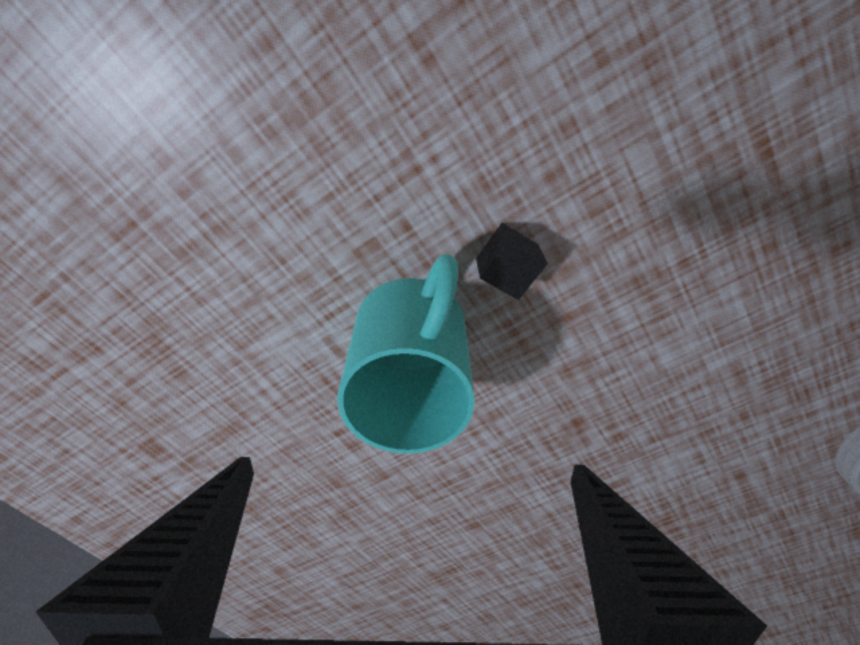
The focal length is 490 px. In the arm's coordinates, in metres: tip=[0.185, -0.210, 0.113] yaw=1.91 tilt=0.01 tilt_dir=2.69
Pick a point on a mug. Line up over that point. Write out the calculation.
Mug: at (409, 383)
Spot straight below the gripper: (421, 210)
Offset right in the picture ≈ -0.007 m
Offset up in the picture ≈ -0.115 m
Picture right, in the arm's axes = (cos(yaw), sin(yaw)) = (cos(1.91), sin(1.91)) = (-0.333, 0.943)
Picture up, in the arm's axes = (-sin(yaw), cos(yaw)) = (-0.943, -0.333)
Move = offset right × picture right + offset up × picture up = -0.007 × (-0.333, 0.943) + (-0.115) × (-0.943, -0.333) = (0.111, 0.032) m
Goal = tip + move = (0.185, -0.210) + (0.111, 0.032) = (0.296, -0.178) m
Length of the move = √(0.111² + 0.032²) = 0.116 m
Lined up before the move (within 0.02 m)? 0.116 ≥ 0.02, so no
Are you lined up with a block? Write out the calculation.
Block: at (511, 261)
Spot straight below the gripper: (421, 210)
Offset right in the picture ≈ 0.051 m
Offset up in the picture ≈ -0.019 m
Picture right, in the arm's axes = (cos(yaw), sin(yaw)) = (cos(1.91), sin(1.91)) = (-0.333, 0.943)
Picture up, in the arm's axes = (-sin(yaw), cos(yaw)) = (-0.943, -0.333)
Move = offset right × picture right + offset up × picture up = 0.051 × (-0.333, 0.943) + (-0.019) × (-0.943, -0.333) = (0.001, 0.054) m
Goal = tip + move = (0.185, -0.210) + (0.001, 0.054) = (0.186, -0.156) m
Length of the move = √(0.001² + 0.054²) = 0.054 m
Lined up (within 0.02 m)? 0.054 ≥ 0.02, so no
